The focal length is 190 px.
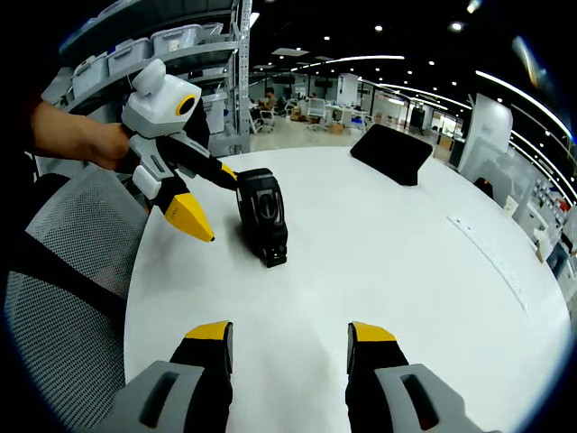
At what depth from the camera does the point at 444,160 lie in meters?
3.467

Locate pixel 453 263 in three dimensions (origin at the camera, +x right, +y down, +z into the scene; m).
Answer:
(0.255, 0.054, 0.217)

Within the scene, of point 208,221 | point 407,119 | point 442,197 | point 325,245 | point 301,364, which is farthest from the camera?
point 407,119

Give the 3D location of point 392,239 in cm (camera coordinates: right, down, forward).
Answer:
(15.1, 1.5, 25.6)

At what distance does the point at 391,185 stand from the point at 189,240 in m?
0.432

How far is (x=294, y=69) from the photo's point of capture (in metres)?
4.049

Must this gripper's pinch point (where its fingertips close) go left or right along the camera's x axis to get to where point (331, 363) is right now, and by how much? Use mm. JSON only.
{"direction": "right", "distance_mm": 30}

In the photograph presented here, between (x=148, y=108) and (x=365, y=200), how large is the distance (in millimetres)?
355

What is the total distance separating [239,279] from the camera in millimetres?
196

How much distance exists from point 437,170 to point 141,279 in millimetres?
962

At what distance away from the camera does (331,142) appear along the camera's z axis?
2.964m

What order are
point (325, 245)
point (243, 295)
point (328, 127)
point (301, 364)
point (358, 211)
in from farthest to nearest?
point (328, 127) > point (358, 211) > point (325, 245) > point (243, 295) > point (301, 364)

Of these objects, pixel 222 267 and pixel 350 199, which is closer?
pixel 222 267

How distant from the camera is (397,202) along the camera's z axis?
1.121 ft

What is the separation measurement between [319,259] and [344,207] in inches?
5.11

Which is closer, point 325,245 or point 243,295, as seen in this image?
point 243,295

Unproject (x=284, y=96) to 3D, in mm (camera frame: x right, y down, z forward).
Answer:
(-187, -3691, 4394)

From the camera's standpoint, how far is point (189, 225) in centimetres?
14.0

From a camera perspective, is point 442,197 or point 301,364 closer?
point 301,364

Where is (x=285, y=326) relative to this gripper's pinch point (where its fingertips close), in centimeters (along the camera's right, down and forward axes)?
(-0.9, 2.6, 3.3)

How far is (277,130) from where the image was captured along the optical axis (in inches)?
135.76

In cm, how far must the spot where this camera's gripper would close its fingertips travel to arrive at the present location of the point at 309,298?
6.0

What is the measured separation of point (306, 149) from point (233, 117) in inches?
40.42

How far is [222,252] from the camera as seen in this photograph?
22.5 centimetres

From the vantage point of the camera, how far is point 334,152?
56.5 cm

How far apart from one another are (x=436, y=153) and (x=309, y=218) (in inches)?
207.99

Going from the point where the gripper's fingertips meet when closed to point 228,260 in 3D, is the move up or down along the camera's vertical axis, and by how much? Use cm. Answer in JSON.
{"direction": "up", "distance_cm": 2.5}
